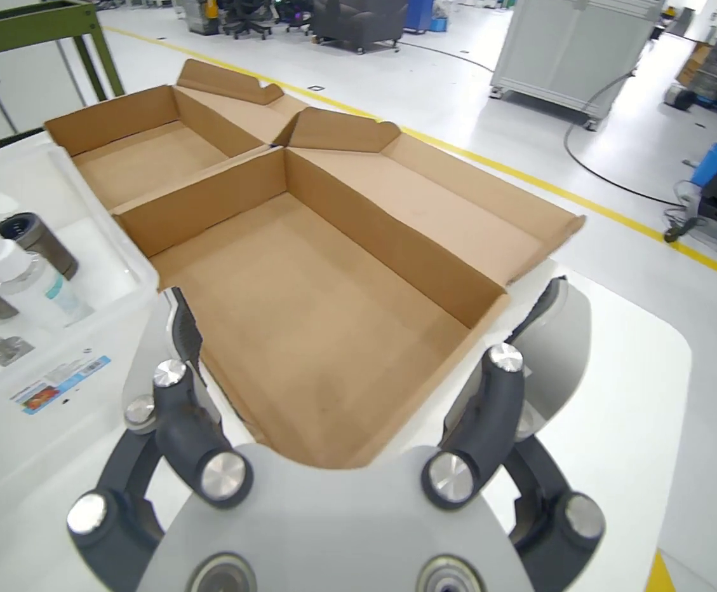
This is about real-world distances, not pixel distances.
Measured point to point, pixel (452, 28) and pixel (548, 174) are 4.5 m apart.
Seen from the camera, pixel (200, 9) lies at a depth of 3.1 m.
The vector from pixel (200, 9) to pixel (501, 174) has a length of 4.1 m.
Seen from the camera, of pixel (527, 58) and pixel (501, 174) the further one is pixel (527, 58).
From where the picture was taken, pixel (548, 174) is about 1.7 m away.
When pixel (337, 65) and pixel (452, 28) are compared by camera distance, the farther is pixel (452, 28).
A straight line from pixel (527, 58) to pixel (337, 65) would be 1.8 m long.
